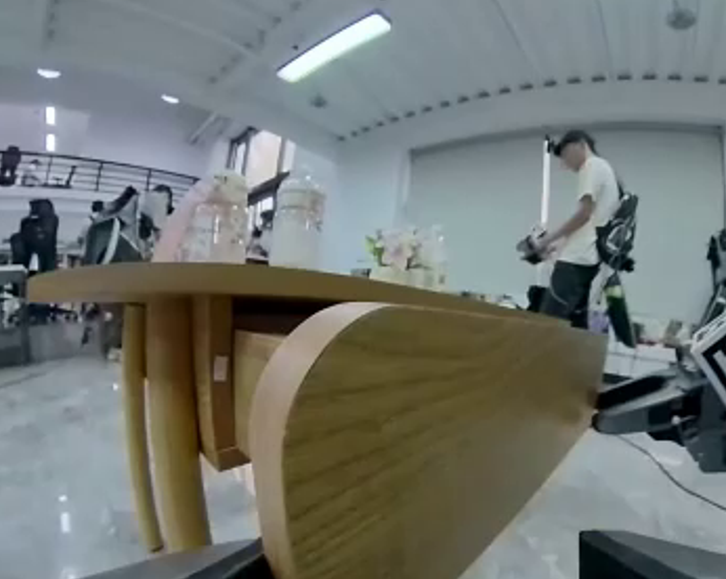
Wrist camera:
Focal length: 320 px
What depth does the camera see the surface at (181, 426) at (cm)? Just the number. 20.4
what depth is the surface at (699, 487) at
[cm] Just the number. 48.9
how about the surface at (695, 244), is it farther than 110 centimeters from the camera Yes.
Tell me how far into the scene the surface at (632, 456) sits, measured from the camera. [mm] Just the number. 755
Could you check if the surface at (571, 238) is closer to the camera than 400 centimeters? Yes.
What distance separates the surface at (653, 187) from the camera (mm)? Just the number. 2287
